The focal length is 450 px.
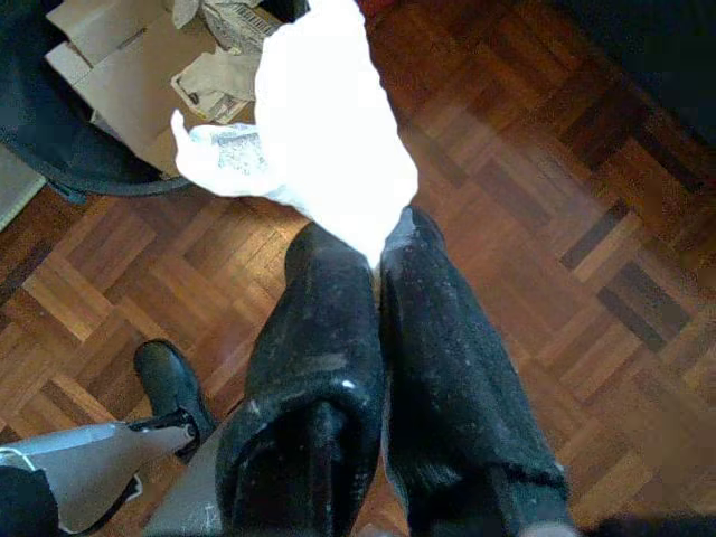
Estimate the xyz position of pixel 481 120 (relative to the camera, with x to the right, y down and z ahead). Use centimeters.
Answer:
(18.0, -20.9, 64.5)

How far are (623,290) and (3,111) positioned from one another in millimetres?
777

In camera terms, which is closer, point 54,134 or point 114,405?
point 54,134

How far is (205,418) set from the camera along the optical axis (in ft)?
2.069

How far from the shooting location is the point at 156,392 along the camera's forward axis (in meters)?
0.637

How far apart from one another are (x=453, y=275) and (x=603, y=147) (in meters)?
0.695

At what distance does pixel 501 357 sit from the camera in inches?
2.43

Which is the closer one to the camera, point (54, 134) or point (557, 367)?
point (54, 134)

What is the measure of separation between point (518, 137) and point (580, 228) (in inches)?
6.35

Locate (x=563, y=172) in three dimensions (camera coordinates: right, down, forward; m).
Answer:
(0.300, -0.134, 0.649)

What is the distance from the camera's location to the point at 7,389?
26.60 inches

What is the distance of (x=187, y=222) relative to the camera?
2.124 feet

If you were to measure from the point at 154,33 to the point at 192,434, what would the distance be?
0.492 meters

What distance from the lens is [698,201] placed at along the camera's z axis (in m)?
0.653

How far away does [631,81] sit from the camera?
635mm

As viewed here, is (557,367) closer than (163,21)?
No

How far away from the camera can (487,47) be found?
645 millimetres

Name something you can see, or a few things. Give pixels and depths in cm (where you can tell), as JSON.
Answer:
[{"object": "bin", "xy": [67, 134], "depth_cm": 46.2}, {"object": "crumpled white tissue", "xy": [319, 124]}]
